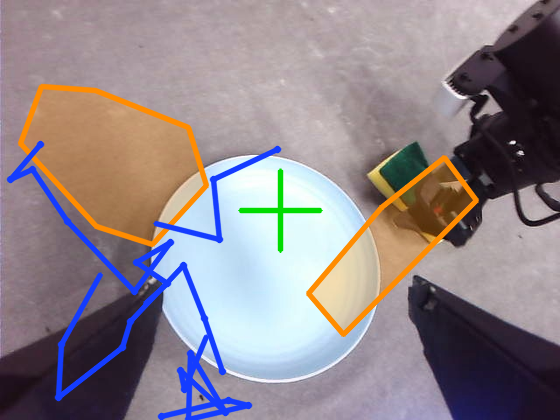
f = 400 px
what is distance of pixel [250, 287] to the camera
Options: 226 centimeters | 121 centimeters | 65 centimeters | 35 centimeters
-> 35 centimeters
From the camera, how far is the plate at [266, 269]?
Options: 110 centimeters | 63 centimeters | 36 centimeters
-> 36 centimeters
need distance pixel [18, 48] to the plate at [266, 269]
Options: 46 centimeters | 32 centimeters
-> 32 centimeters
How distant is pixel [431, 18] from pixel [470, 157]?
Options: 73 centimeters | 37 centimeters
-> 37 centimeters
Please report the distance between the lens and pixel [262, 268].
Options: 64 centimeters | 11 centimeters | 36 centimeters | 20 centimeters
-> 36 centimeters
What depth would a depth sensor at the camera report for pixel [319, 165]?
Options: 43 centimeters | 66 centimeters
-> 43 centimeters
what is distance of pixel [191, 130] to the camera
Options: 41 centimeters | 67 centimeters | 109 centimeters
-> 41 centimeters
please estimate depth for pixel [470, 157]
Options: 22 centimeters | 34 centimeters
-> 34 centimeters
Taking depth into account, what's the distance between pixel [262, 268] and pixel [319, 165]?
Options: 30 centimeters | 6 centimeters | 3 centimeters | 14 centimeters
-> 14 centimeters
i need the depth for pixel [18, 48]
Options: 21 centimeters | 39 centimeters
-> 39 centimeters
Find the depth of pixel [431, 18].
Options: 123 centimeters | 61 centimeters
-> 61 centimeters
